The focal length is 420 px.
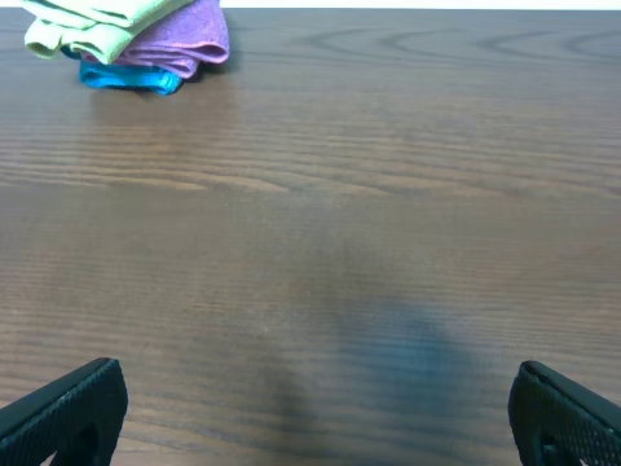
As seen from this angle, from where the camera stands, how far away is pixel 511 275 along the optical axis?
26.3 cm

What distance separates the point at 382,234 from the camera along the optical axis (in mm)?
287

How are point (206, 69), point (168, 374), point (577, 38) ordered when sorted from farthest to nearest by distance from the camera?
1. point (577, 38)
2. point (206, 69)
3. point (168, 374)

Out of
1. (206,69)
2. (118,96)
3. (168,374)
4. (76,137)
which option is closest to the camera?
(168,374)

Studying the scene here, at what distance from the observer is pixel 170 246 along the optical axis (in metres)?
0.282

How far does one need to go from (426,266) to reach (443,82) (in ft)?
0.772

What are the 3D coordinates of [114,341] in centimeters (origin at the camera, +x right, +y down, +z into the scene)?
(-11.1, 6.1, 23.7)

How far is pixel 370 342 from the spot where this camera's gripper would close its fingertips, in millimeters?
146

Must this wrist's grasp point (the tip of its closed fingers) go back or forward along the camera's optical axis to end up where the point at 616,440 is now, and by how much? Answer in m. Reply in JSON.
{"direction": "back", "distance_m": 0.033}

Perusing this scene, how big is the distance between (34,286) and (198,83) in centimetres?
25.2

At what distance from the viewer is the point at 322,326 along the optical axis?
0.241m

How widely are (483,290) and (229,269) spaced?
158mm

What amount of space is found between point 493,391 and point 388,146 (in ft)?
0.676

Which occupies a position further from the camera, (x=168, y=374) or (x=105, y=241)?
(x=105, y=241)

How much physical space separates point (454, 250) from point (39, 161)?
1.090 ft

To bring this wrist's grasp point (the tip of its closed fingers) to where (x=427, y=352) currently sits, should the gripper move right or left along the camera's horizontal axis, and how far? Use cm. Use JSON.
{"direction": "right", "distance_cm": 6.4}

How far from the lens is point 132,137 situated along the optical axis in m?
0.364

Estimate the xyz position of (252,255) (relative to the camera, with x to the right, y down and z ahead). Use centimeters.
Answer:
(-3.8, 1.5, 27.6)

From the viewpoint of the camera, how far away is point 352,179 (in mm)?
324

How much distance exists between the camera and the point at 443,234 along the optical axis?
0.286m

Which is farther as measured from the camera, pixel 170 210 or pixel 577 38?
pixel 577 38

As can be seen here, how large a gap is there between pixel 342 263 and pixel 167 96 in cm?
25.8

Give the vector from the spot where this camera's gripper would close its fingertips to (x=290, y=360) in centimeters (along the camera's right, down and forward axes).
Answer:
(-1.1, 3.5, 13.3)

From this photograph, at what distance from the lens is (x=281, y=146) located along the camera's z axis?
0.351 m

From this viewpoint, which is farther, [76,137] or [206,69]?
[206,69]

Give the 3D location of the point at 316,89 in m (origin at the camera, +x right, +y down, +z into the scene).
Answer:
(0.006, -0.140, 0.410)

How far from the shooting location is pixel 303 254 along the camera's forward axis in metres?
0.276
